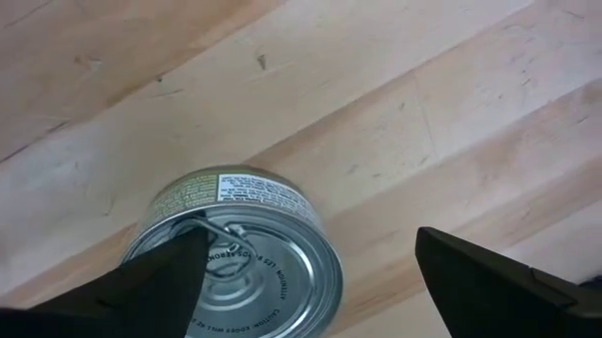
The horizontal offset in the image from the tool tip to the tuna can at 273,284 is 1.5 centimeters to the left.
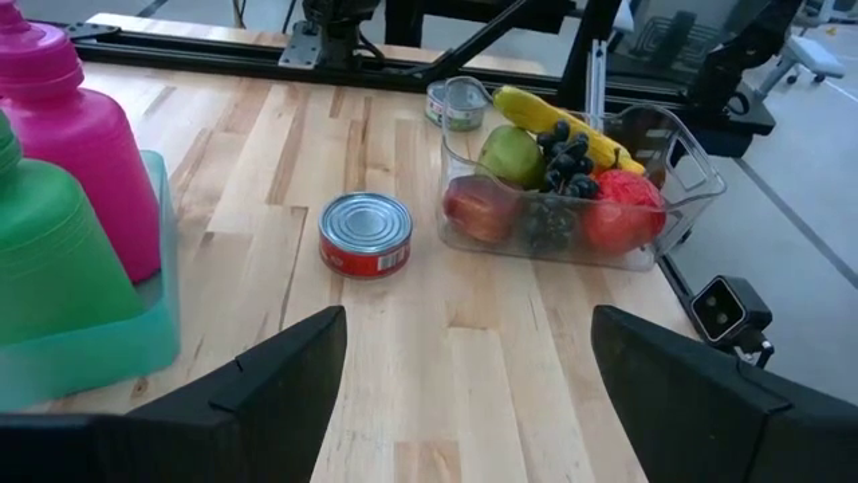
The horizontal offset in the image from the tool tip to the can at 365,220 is 7.2 centimeters to the left.
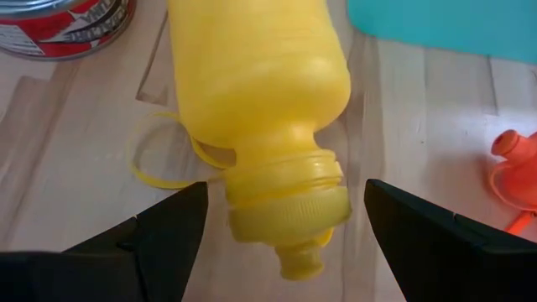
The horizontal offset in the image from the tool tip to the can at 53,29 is 11.3 centimeters to the left.
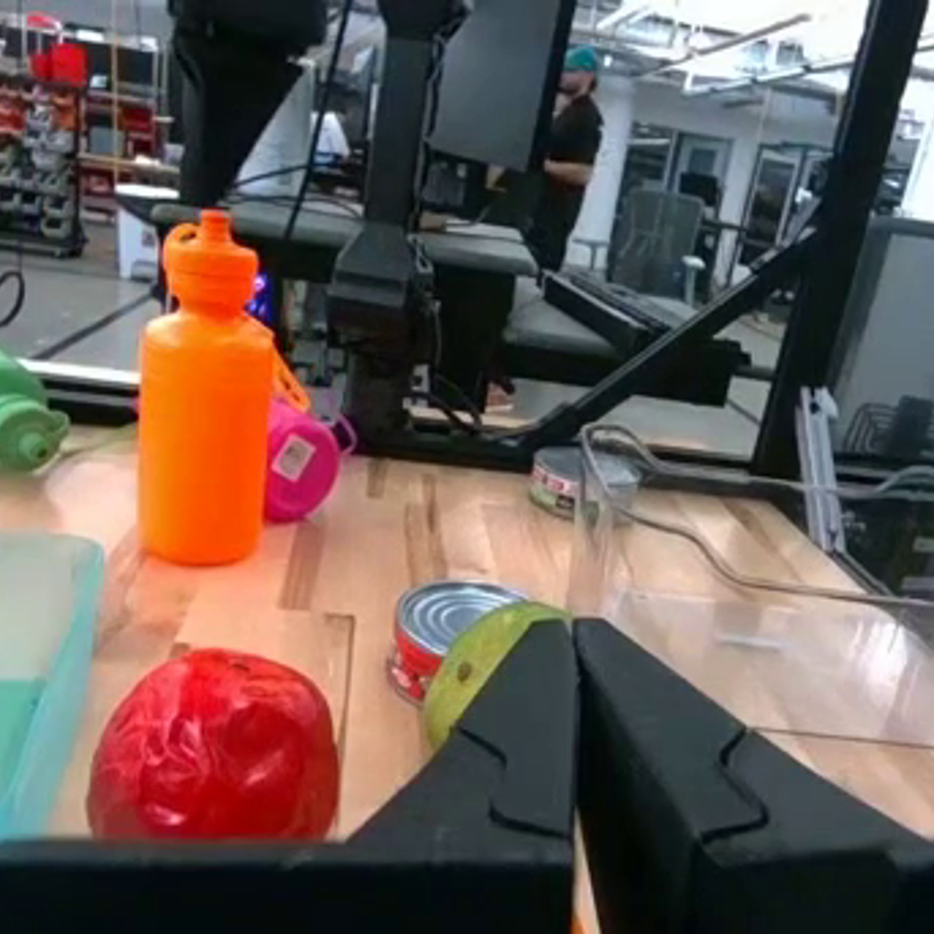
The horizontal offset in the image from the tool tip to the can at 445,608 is 3.5 centimeters to the left.
